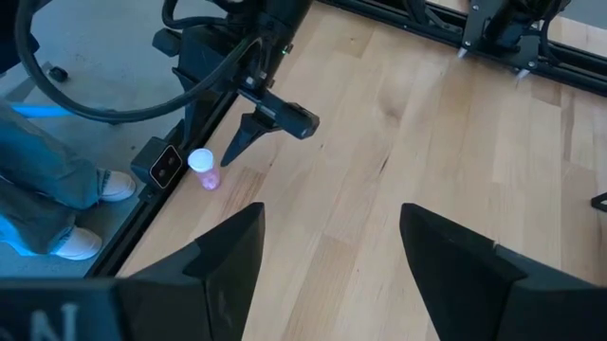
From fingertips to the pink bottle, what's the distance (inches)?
approx. 10.3 inches
